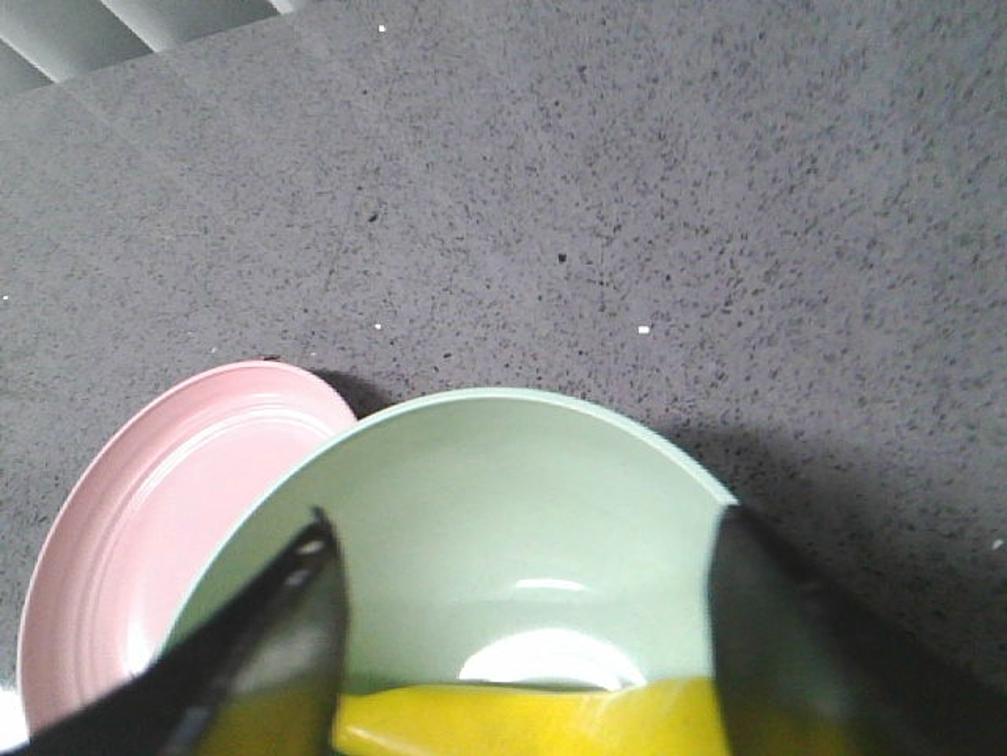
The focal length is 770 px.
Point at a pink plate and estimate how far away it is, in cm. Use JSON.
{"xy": [159, 522], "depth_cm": 39.5}
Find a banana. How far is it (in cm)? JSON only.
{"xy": [535, 717], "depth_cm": 23.0}
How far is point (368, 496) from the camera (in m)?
0.255
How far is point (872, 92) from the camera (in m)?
0.325
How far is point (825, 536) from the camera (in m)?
0.255
